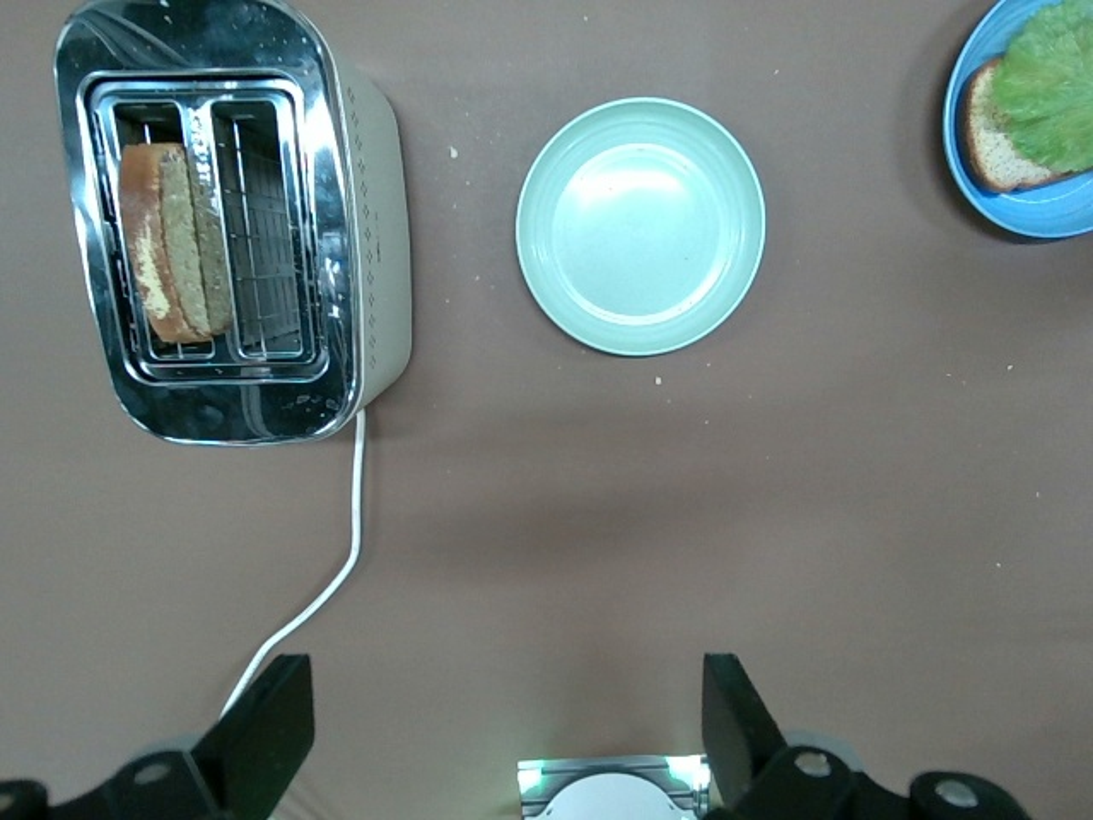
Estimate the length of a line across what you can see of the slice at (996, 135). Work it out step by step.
True size ≈ 9.5 cm
Edges: (966, 85), (1026, 186)
Size in pixels = sqrt((1026 - 966)^2 + (186 - 85)^2) = 117 px
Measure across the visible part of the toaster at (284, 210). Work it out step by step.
True size ≈ 20.7 cm
Edges: (78, 234), (403, 197)
Size in pixels = sqrt((403 - 78)^2 + (234 - 197)^2) = 327 px
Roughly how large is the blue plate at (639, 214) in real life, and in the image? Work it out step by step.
True size ≈ 19.8 cm
Edges: (640, 98), (640, 354)
Size in pixels = 354 - 98 = 256 px
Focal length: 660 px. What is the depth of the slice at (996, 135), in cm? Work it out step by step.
Distance from the camera = focal length * true size / size in pixels = 660 * 9.5 / 117 = 53.6 cm
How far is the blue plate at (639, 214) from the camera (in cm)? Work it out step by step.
Distance from the camera = focal length * true size / size in pixels = 660 * 19.8 / 256 = 51.0 cm
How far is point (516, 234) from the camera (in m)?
0.523
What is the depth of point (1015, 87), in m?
0.502
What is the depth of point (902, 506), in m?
0.609
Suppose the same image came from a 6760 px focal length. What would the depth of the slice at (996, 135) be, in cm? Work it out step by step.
Distance from the camera = focal length * true size / size in pixels = 6760 * 9.5 / 117 = 548.9 cm
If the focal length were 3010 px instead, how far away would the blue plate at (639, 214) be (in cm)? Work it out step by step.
Distance from the camera = focal length * true size / size in pixels = 3010 * 19.8 / 256 = 232.8 cm
